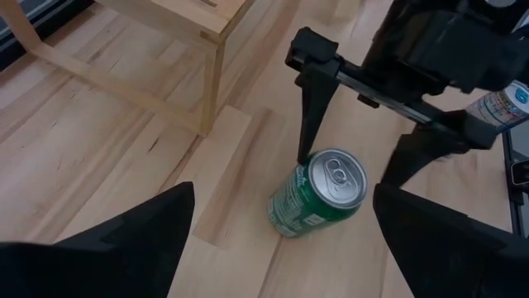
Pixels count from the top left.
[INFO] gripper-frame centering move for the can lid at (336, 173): right 4.9 centimetres, then down 3.8 centimetres
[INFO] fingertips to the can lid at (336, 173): 12.5 centimetres
